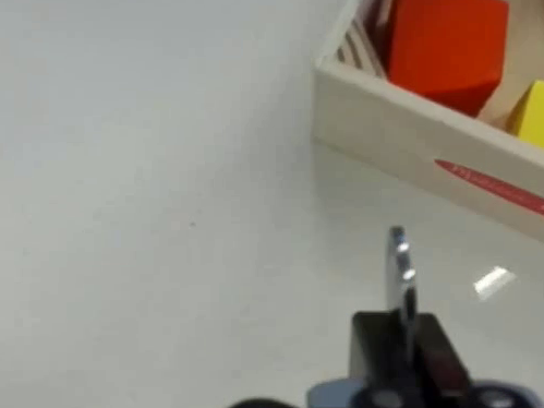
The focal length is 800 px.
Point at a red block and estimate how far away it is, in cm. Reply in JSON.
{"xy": [446, 15], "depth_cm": 22.4}
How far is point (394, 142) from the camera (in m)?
0.231
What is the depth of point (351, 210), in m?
0.262
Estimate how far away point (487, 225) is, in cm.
25.8
